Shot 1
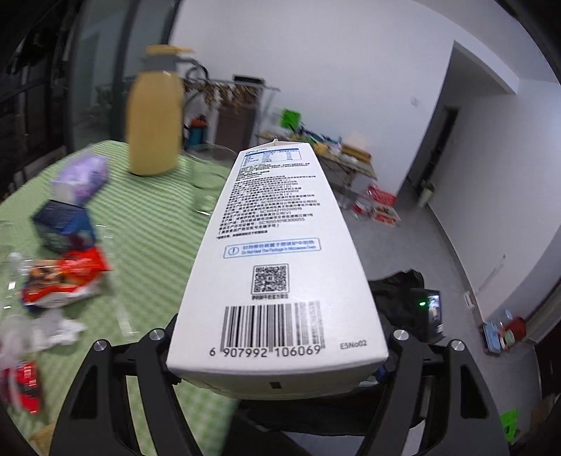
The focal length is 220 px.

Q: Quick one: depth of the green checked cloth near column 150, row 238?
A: ~28.8 cm
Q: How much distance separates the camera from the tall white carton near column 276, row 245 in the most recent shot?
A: ~10.0 cm
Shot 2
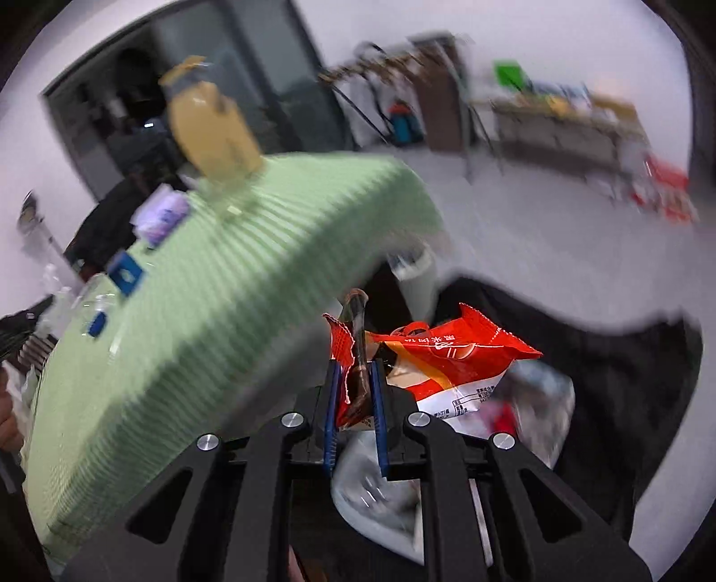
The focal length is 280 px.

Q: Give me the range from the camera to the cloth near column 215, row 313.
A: ~22.0 cm
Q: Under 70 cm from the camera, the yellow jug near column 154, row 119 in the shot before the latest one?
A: yes
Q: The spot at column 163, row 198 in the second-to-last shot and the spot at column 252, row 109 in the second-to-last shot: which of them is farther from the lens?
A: the spot at column 252, row 109 in the second-to-last shot
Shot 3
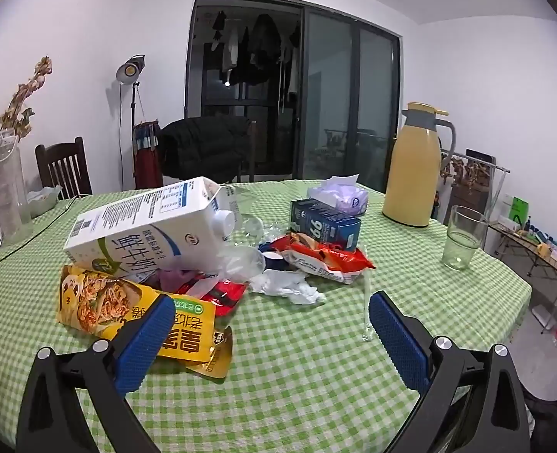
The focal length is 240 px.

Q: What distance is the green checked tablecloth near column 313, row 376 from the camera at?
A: ~18.3 cm
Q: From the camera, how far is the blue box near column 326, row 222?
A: ~37.1 cm
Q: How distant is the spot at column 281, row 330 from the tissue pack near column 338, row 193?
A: ~35.8 cm
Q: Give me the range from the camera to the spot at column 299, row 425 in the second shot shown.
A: ~7.4 cm
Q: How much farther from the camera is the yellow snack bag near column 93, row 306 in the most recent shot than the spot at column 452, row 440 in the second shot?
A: 11.4 cm
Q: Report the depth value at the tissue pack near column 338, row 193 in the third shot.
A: ~51.4 cm
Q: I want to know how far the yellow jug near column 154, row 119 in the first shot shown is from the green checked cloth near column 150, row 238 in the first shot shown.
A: ~26.8 cm
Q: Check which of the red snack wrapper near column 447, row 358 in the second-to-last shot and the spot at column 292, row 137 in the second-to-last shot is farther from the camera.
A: the spot at column 292, row 137 in the second-to-last shot
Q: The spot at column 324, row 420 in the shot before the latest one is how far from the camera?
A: ~8.0 cm
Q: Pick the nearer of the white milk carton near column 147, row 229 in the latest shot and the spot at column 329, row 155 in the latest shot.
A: the white milk carton near column 147, row 229 in the latest shot
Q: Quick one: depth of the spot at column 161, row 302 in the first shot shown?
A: ~21.9 cm
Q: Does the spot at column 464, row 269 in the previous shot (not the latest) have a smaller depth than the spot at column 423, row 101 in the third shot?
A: yes
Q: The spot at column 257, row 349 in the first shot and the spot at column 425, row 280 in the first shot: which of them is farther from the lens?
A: the spot at column 425, row 280 in the first shot
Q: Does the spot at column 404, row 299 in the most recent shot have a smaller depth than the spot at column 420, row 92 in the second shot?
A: yes
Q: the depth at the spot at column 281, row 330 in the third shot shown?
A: ~23.5 cm
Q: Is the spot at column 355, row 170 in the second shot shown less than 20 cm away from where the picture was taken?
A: no
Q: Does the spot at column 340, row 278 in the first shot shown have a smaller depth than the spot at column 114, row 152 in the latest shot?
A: yes
